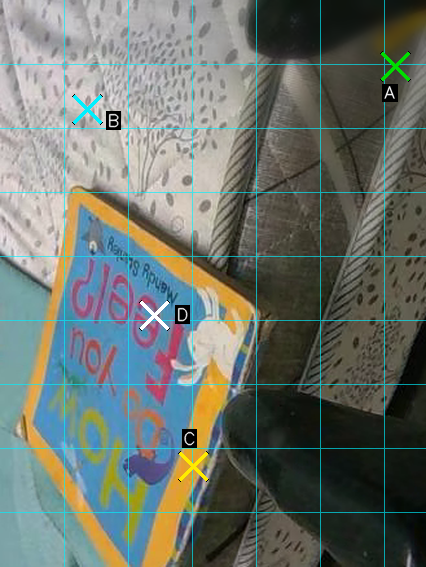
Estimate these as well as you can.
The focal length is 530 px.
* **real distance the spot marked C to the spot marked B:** 8.5 inches
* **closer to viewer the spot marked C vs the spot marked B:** the spot marked C
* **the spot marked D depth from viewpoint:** 10.3 inches
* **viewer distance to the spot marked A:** 8.7 inches
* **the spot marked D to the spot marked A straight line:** 6.3 inches
